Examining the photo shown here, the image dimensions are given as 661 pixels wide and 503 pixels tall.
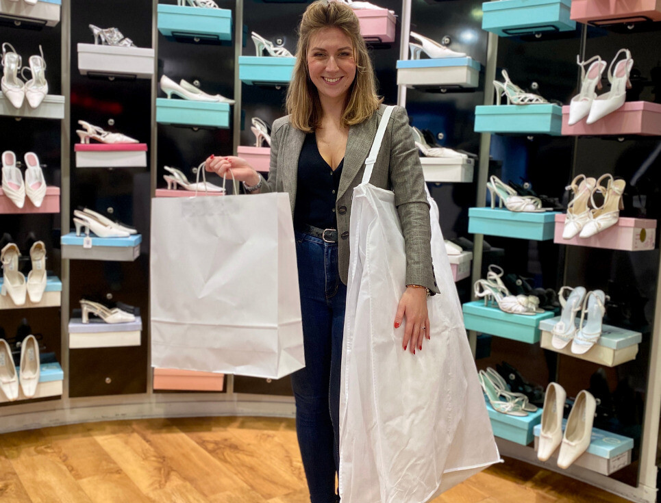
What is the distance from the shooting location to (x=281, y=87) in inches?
137

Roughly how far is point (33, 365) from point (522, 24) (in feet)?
9.46

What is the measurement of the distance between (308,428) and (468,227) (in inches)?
57.4

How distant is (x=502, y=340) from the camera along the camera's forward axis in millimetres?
3217

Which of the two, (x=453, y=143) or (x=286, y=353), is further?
(x=453, y=143)

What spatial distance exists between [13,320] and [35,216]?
562 millimetres

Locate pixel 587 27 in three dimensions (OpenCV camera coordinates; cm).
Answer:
(114, -99, 281)

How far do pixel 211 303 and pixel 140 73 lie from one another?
1.94 m

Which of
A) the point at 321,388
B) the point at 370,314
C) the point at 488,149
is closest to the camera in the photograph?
the point at 370,314

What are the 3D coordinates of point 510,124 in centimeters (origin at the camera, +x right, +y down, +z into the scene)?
(81, -57, 286)

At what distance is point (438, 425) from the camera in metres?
1.73

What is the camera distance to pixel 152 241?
179cm

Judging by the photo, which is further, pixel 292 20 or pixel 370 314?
pixel 292 20

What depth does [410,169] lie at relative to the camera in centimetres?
175

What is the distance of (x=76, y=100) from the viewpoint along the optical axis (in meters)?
3.34

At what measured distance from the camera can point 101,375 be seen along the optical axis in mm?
3520

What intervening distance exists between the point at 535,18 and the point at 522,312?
1295 millimetres

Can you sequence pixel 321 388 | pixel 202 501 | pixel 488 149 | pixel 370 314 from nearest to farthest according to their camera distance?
1. pixel 370 314
2. pixel 321 388
3. pixel 202 501
4. pixel 488 149

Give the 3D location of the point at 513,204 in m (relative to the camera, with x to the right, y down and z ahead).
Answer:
(0.83, -0.21, 2.87)

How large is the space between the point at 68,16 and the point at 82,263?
4.22 ft

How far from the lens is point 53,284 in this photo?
317cm

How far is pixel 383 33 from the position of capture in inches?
123

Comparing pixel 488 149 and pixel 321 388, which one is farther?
pixel 488 149
